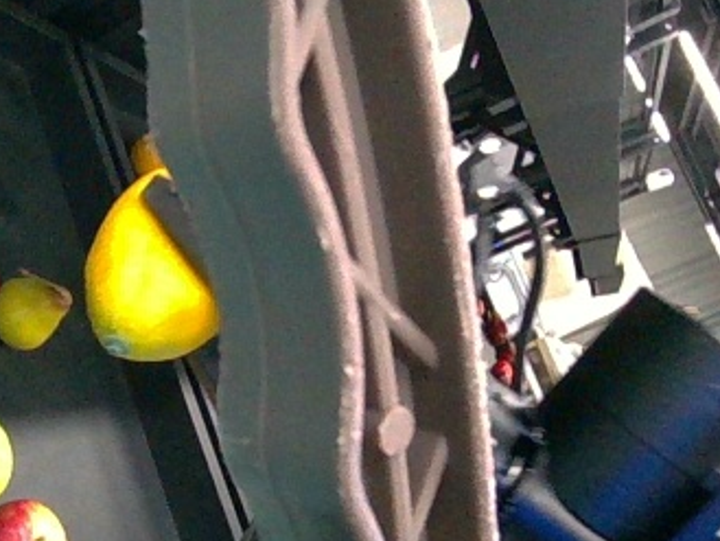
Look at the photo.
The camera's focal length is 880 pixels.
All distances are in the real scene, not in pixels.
(1) what is distance between point (425, 147) and point (397, 29)
Solution: Approximately 0.8 centimeters.
(2) I need the actual distance from point (106, 491) to point (117, 454), not the on-screen one.
Solution: Approximately 5.4 centimeters.
(3) Which is nearer to us in this shot, point (117, 454) or point (397, 29)?
Solution: Point (397, 29).
(4) Could you estimate how far point (425, 147) is from the camera?
Solution: Approximately 6.4 centimeters.
(5) Range to point (416, 246)?
Solution: Approximately 6.5 centimeters.
(6) Depth of point (246, 476) from the viewer?
Solution: Approximately 6.2 centimeters.
(7) Which one's nearer, point (106, 491) or point (530, 410)?
Solution: Point (530, 410).
